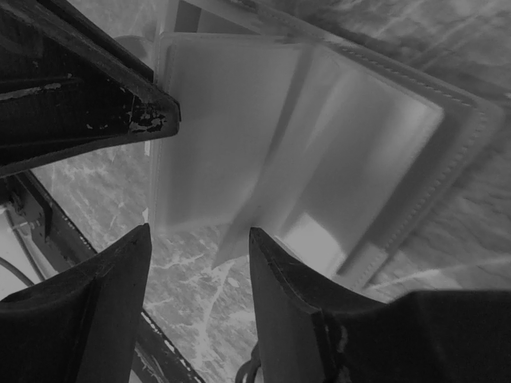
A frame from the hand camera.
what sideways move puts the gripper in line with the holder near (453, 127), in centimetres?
right 8.5
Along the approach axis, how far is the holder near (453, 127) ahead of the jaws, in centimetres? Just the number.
0.7
